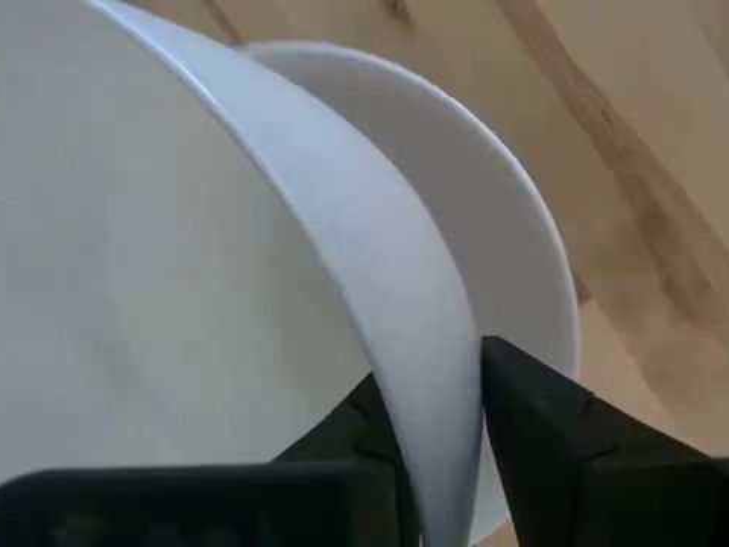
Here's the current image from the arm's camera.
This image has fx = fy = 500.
<question>Compute the lateral displacement of the white bowl at x=195, y=263 from the center of the fingertips. Answer in cm. No need to be exact. Spell it out.</question>
<answer>Left by seven centimetres</answer>
<question>fingertips to the white bowl at x=195, y=263, forward component along the approach axis only? Answer in cm. No need to be exact. Spell it out.</question>
<answer>Four centimetres</answer>
